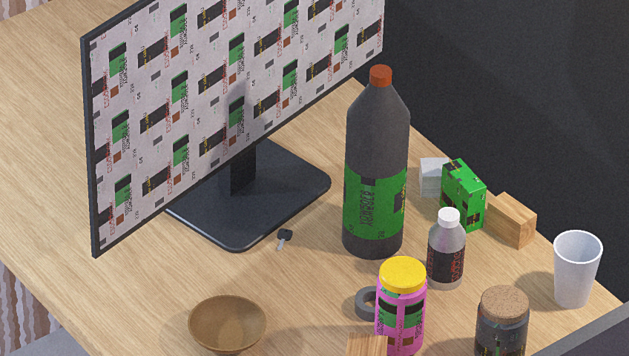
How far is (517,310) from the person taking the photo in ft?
10.363

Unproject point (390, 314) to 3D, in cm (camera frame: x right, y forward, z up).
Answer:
(10.2, 317.5, -18.4)

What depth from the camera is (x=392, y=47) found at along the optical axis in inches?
163.88

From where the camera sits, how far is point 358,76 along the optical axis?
4298 mm

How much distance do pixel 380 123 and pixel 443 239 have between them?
0.627ft

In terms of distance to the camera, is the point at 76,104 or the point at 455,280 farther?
the point at 76,104

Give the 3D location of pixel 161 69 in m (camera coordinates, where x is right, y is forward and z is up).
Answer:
(-0.204, 3.148, 0.145)

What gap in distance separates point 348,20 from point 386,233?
0.335m

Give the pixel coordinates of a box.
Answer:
(463, 193)

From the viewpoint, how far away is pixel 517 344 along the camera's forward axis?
3186 mm

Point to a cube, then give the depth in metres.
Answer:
(431, 176), 3.452 metres

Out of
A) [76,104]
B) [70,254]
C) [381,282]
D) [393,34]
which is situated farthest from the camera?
[393,34]

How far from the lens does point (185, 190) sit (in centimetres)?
333.2

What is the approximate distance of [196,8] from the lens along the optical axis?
3.145 metres

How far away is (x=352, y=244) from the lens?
3.370 m

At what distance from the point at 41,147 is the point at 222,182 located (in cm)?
29.5

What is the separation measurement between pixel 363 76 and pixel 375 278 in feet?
3.260

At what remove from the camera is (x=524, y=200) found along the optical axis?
400.9 centimetres

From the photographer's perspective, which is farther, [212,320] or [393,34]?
[393,34]
